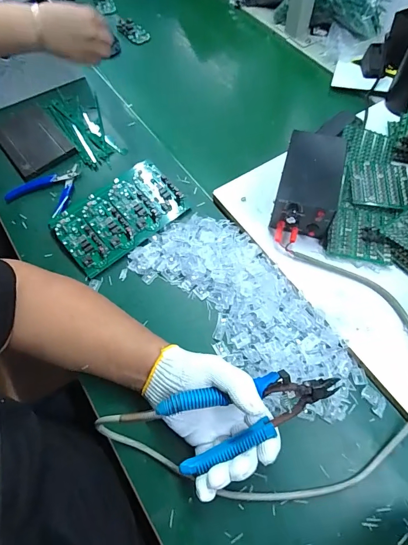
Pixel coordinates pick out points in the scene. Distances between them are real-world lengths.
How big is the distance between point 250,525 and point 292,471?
6.9 centimetres

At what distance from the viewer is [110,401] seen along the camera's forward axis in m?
0.427

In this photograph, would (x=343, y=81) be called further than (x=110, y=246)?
Yes

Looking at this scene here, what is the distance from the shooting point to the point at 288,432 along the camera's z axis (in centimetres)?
40.4

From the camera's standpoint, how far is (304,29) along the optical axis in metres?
0.776

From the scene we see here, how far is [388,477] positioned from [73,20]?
0.676 metres

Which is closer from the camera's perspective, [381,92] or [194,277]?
[194,277]

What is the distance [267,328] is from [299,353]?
0.159 feet

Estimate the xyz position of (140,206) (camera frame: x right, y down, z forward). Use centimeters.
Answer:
(-9.6, -9.9, 53.0)

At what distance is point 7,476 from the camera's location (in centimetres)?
28.2

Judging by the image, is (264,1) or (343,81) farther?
(264,1)

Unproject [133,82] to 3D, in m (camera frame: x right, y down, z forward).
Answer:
(-0.166, -0.448, 0.828)

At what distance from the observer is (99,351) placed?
0.393 metres

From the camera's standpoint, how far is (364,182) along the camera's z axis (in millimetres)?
530

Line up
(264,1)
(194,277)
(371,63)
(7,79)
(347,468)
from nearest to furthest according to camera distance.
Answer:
1. (347,468)
2. (194,277)
3. (7,79)
4. (371,63)
5. (264,1)

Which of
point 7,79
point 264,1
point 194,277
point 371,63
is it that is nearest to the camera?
point 194,277

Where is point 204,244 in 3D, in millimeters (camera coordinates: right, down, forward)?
(0, -41, 505)

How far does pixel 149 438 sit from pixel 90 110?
562mm

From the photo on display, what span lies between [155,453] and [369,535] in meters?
0.236

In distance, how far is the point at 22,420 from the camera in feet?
1.075

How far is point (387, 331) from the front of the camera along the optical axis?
450 millimetres

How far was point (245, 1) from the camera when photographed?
0.831 meters

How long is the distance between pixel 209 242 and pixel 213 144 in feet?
1.608
